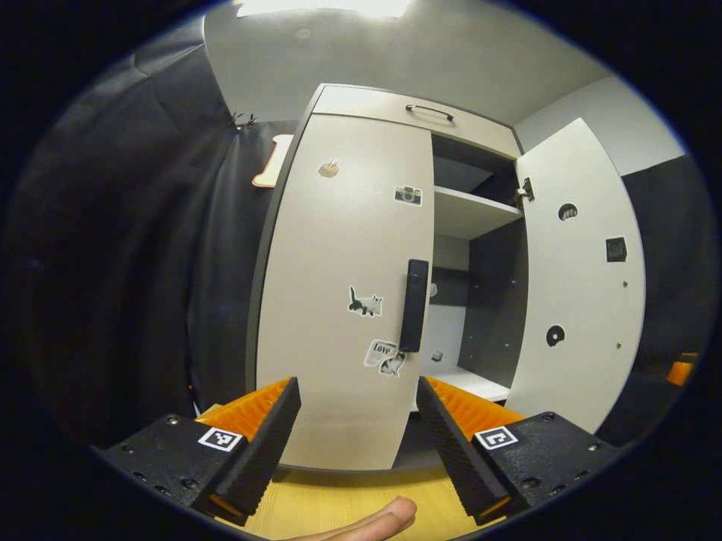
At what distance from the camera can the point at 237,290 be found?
0.720 metres

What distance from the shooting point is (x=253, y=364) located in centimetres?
30.3

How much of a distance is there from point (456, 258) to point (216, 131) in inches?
39.04

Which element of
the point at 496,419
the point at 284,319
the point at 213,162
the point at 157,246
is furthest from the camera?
the point at 213,162

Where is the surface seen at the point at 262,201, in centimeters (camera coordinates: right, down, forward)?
(-34.5, -27.5, 76.1)

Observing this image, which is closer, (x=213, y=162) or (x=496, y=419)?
(x=496, y=419)

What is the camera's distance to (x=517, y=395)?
1.070ft

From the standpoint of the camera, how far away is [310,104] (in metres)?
0.381

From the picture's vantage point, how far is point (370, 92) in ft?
1.307

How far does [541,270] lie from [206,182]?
39.70 inches

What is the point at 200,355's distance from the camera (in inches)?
25.61

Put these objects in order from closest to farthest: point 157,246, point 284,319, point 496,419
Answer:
point 496,419, point 284,319, point 157,246

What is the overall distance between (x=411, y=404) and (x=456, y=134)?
1.931 feet

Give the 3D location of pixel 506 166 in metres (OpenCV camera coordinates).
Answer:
(0.353, -0.287, 0.454)

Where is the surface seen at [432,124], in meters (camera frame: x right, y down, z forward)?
(0.150, -0.348, 0.401)

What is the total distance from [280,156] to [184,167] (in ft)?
1.198

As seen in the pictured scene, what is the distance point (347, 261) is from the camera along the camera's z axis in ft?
1.111

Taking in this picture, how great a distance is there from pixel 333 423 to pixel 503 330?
1.342ft

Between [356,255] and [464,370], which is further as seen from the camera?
[464,370]

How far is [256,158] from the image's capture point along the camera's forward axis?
2.554ft

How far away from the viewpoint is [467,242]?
672mm

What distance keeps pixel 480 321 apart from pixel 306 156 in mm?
587

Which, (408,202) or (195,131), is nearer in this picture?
(408,202)
